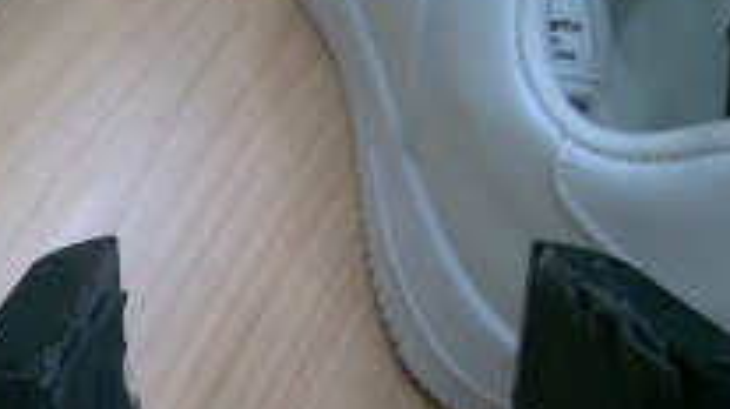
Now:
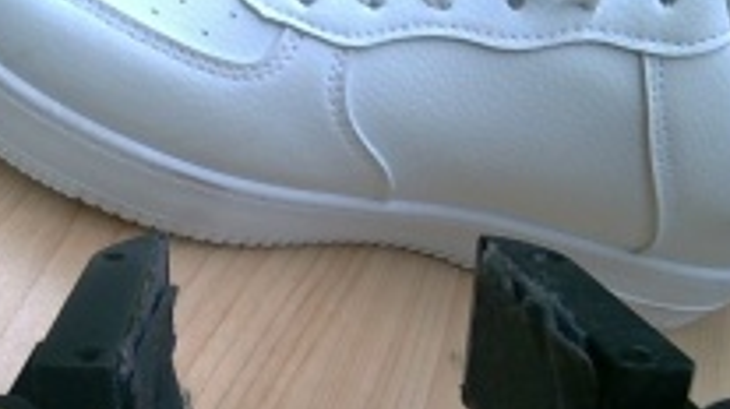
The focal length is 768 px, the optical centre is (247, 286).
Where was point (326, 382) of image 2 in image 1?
hidden
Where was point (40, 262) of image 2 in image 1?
[153, 148]
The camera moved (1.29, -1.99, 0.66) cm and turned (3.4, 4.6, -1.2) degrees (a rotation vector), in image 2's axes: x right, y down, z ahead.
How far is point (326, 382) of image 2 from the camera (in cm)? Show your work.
Match in image 1: hidden, so can't triangulate
Depth by eye: about 21.6 cm
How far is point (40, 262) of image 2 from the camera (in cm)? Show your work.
Match in image 1: (153, 148)
Lens distortion: small
With the camera's turn undone = (153, 148) rotated by (-3.4, -4.6, 1.2) degrees = (93, 191)
Disparity in y = 191 - 262 = -71 px
Pixels from centre = 191 - 286 = -95 px
Depth = (focal length * move down - pixels from centre * move ahead) / disparity = (768 * (-1.99) - (-95) * 0.66) / (-71) = (-1528.32 - (-62.7)) / (-71) = -1465.62 / (-71) = 20.6 cm
